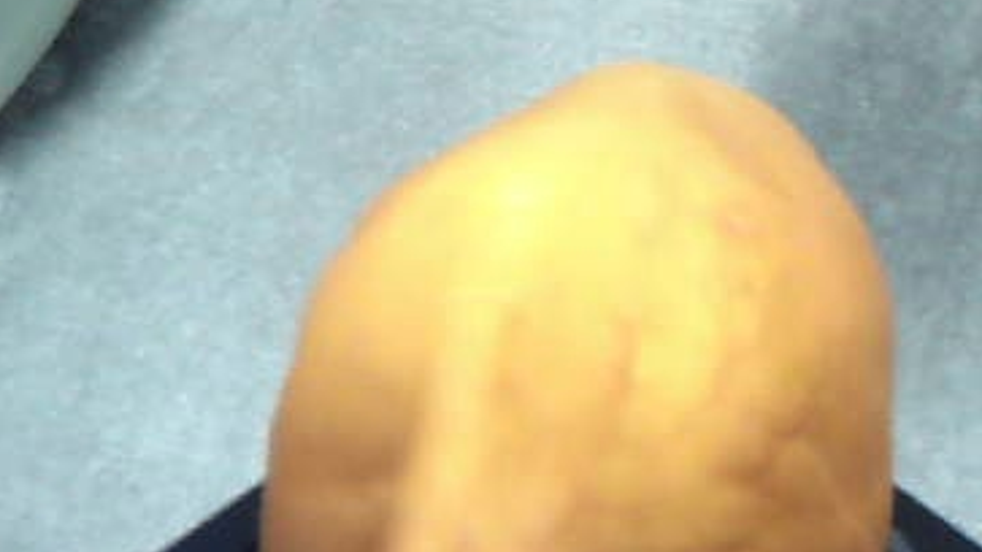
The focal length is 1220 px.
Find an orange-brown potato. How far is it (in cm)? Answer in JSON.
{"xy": [574, 531], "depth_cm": 8.2}
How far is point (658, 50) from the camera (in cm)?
24.9
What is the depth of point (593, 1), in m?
0.252
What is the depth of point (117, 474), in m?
0.259
